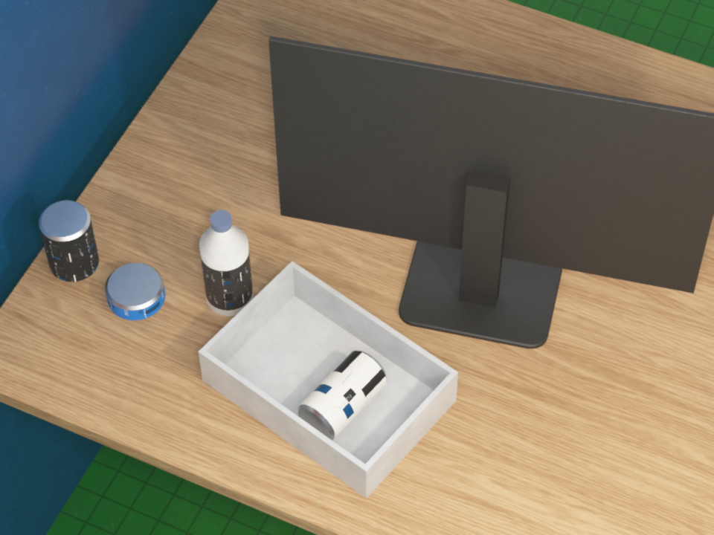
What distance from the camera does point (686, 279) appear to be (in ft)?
8.193

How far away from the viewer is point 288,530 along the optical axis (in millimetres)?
3265

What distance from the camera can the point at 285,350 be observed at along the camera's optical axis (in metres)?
2.581

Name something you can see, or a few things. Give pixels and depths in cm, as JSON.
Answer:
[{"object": "can", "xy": [134, 291], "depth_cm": 260.4}]

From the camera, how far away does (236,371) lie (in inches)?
100.84

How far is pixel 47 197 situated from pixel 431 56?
25.85 inches

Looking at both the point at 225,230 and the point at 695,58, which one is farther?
the point at 695,58

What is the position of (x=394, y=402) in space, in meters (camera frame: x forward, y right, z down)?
(2.529, 0.053, 0.190)

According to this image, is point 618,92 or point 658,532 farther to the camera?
point 618,92

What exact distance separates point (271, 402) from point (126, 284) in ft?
1.037

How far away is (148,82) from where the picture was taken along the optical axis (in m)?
2.981

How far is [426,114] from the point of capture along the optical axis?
2.348 meters

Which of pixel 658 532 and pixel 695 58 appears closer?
pixel 658 532

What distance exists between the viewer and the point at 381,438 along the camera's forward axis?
8.185ft

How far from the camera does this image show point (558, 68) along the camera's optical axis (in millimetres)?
2898

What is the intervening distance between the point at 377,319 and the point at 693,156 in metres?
0.511

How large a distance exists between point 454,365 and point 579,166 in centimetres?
37.7

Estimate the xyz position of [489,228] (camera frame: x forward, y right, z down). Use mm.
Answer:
(2467, 181, -53)
